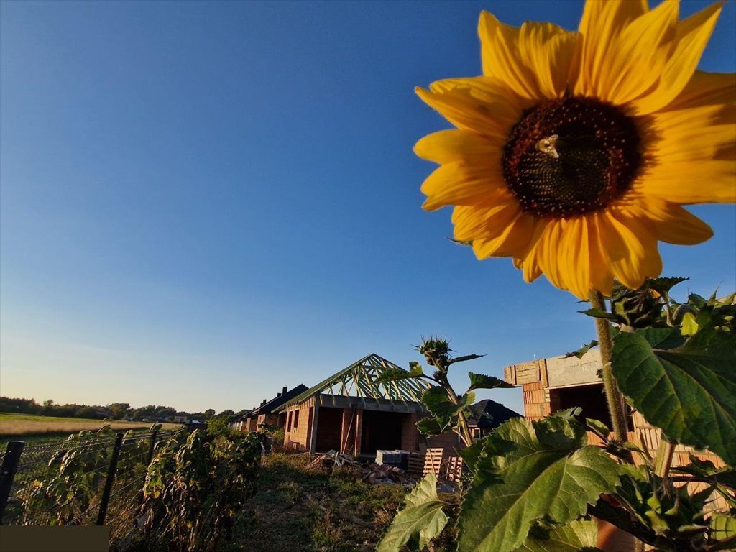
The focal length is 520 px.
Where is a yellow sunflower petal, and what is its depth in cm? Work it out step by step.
Location: (476, 104)
Opposite edges: (416, 91), (520, 113)
Size in pixels = √((520 - 416)² + (113 - 91)²) = 106 px
True size ≈ 6.3 cm
Depth = focal length · true size / size in pixels = 520 · 6.3 / 106 = 30.9 cm
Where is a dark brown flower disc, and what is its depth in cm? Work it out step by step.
Location: (571, 157)
Opposite edges: (506, 178), (638, 135)
Size in pixels = √((638 - 506)² + (178 - 135)²) = 139 px
True size ≈ 8.5 cm
Depth = focal length · true size / size in pixels = 520 · 8.5 / 139 = 31.8 cm
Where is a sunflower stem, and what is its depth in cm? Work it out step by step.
Location: (608, 374)
Opposite edges: (596, 292), (621, 441)
Size in pixels = √((621 - 596)² + (441 - 292)²) = 151 px
True size ≈ 9.8 cm
Depth = focal length · true size / size in pixels = 520 · 9.8 / 151 = 33.7 cm
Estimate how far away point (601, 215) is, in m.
0.32
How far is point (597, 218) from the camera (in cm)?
32.4
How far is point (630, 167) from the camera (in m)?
0.31
